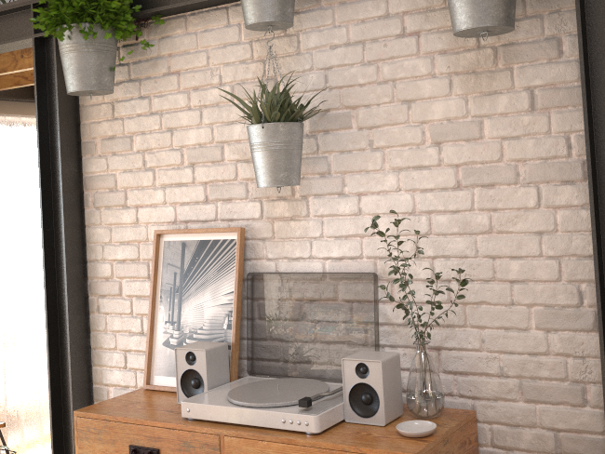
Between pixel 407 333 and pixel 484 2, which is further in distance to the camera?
pixel 407 333

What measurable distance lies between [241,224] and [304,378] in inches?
23.1

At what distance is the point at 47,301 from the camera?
3.45m

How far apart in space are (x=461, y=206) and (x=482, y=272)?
8.2 inches

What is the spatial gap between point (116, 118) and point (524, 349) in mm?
1818

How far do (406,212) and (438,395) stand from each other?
0.57 meters

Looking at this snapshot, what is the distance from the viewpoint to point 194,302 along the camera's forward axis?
3.03 m

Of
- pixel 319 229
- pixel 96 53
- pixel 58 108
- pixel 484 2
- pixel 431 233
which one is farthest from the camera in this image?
pixel 58 108

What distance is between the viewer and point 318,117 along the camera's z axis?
278cm

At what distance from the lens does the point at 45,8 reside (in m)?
3.05

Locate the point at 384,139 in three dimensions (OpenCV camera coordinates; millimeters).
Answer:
(267, -285, 2653)

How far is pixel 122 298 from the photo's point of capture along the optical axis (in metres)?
3.34

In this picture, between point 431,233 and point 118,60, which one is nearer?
point 431,233

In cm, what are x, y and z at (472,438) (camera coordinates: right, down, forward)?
(50, 62, 249)

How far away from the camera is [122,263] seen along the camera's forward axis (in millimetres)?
3329

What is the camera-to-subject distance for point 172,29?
311 centimetres

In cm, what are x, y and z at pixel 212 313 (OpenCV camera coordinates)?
(-32, 30, 298)

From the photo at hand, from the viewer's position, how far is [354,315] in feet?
8.99

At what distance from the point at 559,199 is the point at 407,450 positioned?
826 mm

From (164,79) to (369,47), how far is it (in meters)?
0.89

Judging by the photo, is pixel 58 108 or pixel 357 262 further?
pixel 58 108

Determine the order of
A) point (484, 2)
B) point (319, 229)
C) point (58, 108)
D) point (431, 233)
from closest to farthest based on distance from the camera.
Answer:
1. point (484, 2)
2. point (431, 233)
3. point (319, 229)
4. point (58, 108)

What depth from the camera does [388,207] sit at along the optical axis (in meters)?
2.66
